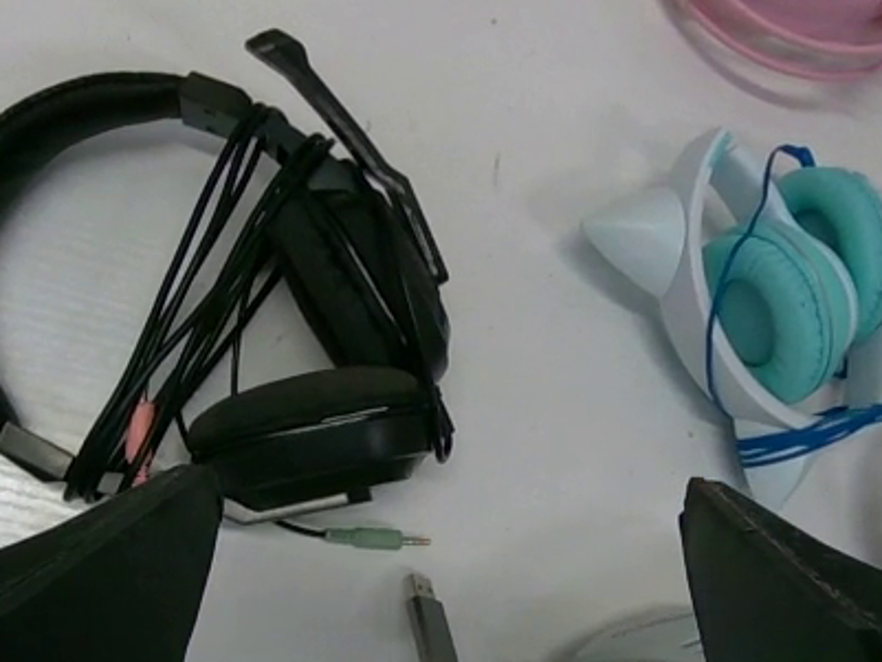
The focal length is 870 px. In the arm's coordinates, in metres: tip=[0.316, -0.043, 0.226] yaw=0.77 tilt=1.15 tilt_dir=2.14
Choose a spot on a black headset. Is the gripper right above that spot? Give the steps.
Black headset: pixel (300, 443)
Going straight down, the gripper lands at: (244, 545)
Gap right in the picture ≈ 0.005 m
Gap up in the picture ≈ 0.031 m
Picture right, in the arm's axes = (cos(yaw), sin(yaw)) = (cos(0.77), sin(0.77)) = (0.718, 0.696)
Picture up, in the arm's axes = (-sin(yaw), cos(yaw)) = (-0.696, 0.718)
Move = gap right × picture right + gap up × picture up = 0.005 × (0.718, 0.696) + 0.031 × (-0.696, 0.718) = (-0.018, 0.026) m
New position = tip + move = (0.316, -0.043) + (-0.018, 0.026) = (0.298, -0.017) m
Length of the move = √((-0.018)² + 0.026²) = 0.032 m
Lined up (within 0.02 m)? 0.032 ≥ 0.02, so no
